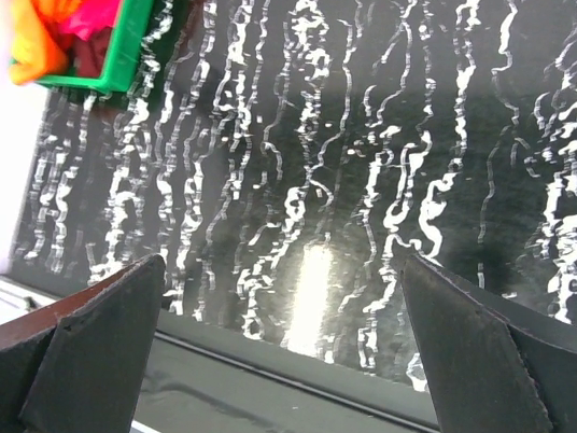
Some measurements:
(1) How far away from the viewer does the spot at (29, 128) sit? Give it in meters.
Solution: 0.784 meters
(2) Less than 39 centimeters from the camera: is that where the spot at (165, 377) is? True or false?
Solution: false
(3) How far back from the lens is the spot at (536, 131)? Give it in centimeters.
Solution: 44.8 centimeters
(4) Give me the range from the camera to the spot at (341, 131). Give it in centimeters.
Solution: 53.6 centimeters
